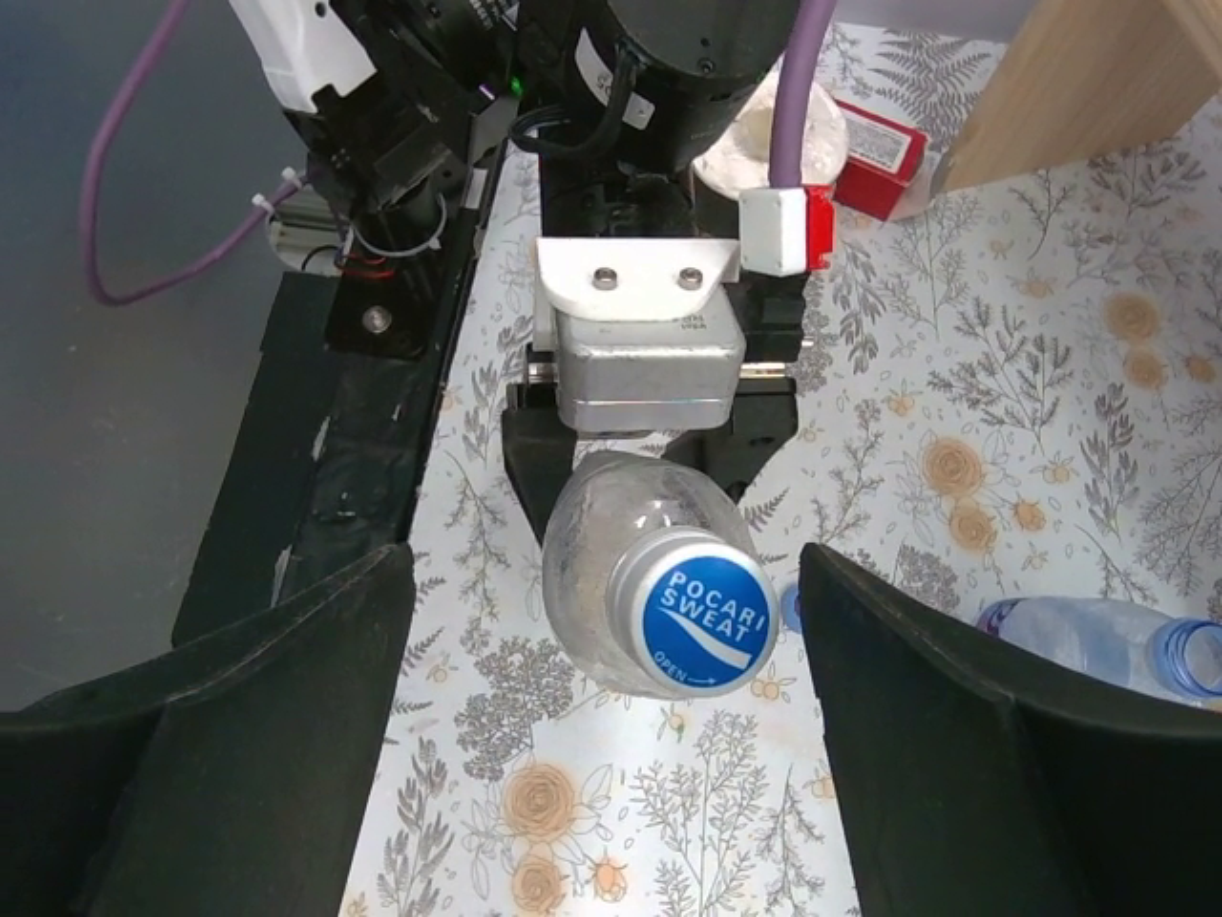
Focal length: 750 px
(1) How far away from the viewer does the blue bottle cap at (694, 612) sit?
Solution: The blue bottle cap at (694, 612) sits 0.138 metres from the camera.
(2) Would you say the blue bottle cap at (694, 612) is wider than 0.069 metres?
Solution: no
